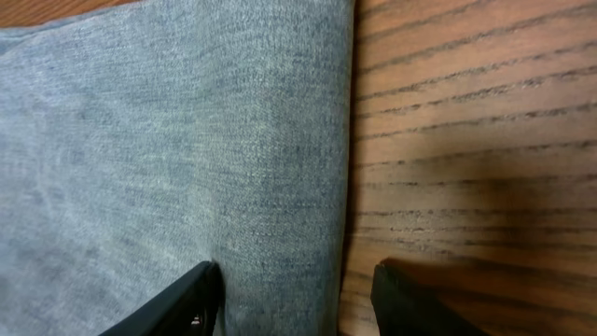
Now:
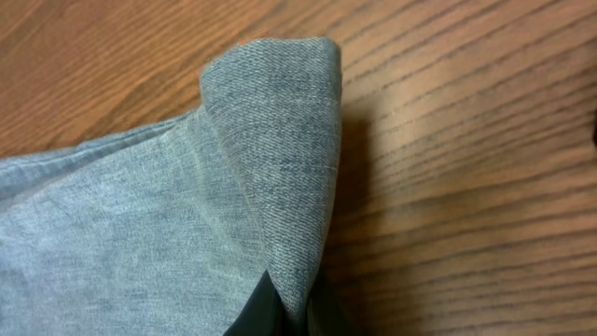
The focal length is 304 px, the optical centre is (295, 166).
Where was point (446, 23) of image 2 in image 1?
out of view
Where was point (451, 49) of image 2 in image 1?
out of view
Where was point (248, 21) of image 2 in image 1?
out of view
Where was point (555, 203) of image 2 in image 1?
out of view
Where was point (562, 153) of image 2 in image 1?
out of view
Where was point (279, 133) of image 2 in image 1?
moved
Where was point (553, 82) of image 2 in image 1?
out of view
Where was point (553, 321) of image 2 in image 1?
out of view
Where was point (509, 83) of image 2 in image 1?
out of view
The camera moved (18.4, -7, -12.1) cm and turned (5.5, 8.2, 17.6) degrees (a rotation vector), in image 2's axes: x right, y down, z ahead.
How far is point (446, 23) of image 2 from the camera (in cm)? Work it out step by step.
Same point in image 1: out of view, so can't triangulate
Estimated depth ≈ 13.7 cm
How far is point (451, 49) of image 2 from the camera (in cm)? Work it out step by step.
Same point in image 1: out of view, so can't triangulate
Estimated depth ≈ 13.7 cm
